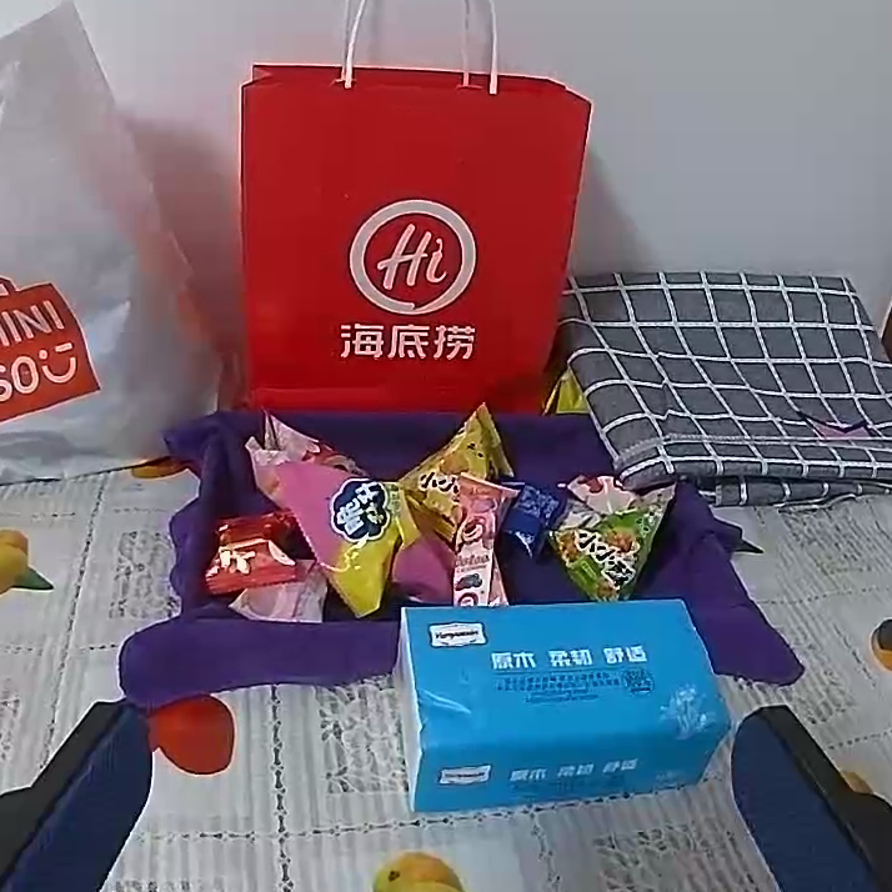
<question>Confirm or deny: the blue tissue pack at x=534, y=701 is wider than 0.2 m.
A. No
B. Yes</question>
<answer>A. No</answer>
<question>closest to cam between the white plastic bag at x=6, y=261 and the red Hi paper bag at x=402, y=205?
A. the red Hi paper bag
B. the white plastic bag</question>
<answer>B. the white plastic bag</answer>
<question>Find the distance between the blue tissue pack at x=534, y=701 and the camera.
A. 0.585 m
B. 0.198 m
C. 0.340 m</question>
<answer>C. 0.340 m</answer>
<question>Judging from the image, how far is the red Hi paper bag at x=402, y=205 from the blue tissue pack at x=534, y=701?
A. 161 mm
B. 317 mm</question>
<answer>B. 317 mm</answer>
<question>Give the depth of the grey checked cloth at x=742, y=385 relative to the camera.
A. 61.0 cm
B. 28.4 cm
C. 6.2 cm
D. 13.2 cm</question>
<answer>A. 61.0 cm</answer>
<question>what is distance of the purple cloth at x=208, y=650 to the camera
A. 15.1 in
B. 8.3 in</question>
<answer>A. 15.1 in</answer>
